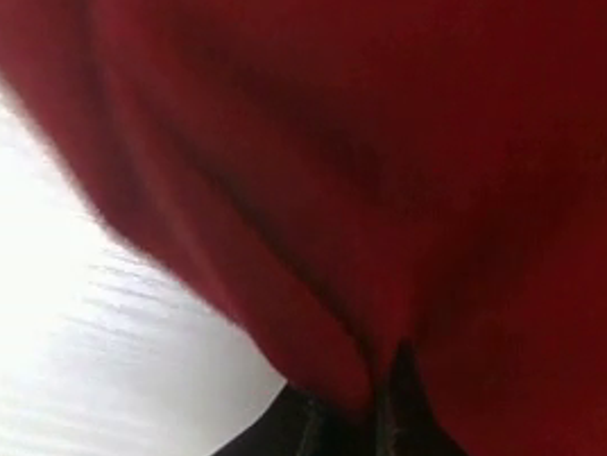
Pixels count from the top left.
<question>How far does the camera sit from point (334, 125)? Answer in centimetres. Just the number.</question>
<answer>13.0</answer>
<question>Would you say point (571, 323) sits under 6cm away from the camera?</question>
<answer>No</answer>
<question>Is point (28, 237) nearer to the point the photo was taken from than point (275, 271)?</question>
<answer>No</answer>
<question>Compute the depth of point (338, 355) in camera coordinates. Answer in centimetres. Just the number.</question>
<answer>13.1</answer>
